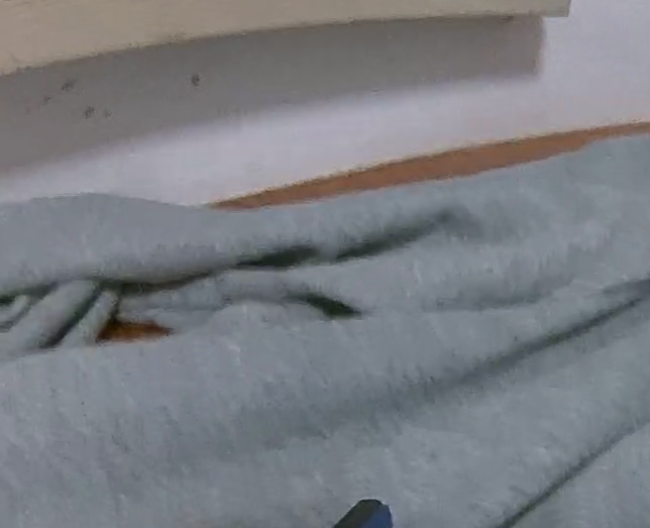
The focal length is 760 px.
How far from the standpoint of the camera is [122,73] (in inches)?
12.00

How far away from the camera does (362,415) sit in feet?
0.608

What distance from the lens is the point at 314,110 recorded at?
1.195 ft

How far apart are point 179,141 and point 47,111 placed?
0.210ft

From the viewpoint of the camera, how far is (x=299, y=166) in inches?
14.64

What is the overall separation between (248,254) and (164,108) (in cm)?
9.9

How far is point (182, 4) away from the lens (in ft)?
0.876

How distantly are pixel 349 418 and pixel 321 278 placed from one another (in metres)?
0.070

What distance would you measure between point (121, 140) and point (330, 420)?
0.185 m

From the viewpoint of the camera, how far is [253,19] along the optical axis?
28.6 cm

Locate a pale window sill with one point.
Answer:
[142, 10]

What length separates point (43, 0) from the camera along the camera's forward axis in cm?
23.7

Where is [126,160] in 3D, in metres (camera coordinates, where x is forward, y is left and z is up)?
(0.322, 0.088, 0.045)

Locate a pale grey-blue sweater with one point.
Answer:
[334,371]

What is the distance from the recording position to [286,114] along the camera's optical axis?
0.356 metres

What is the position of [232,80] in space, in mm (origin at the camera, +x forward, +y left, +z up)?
(334, 44, 82)
